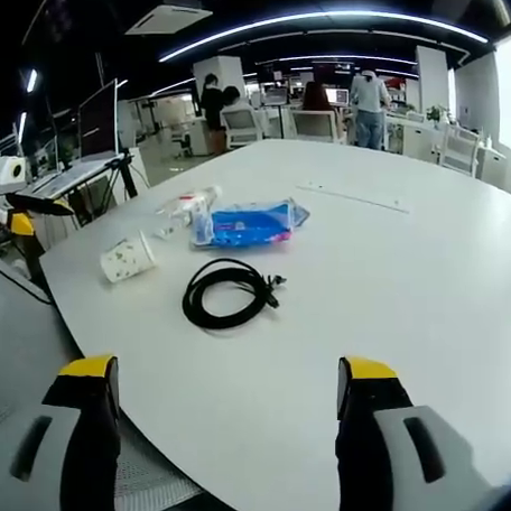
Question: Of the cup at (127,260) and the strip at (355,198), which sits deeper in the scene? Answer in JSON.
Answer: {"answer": "strip"}

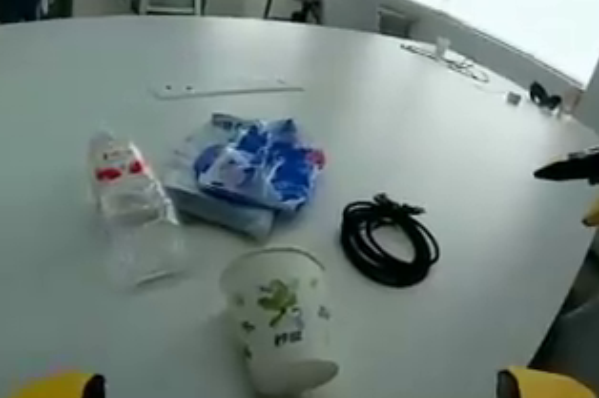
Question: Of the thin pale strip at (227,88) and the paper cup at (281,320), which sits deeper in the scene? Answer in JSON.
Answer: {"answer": "thin pale strip"}

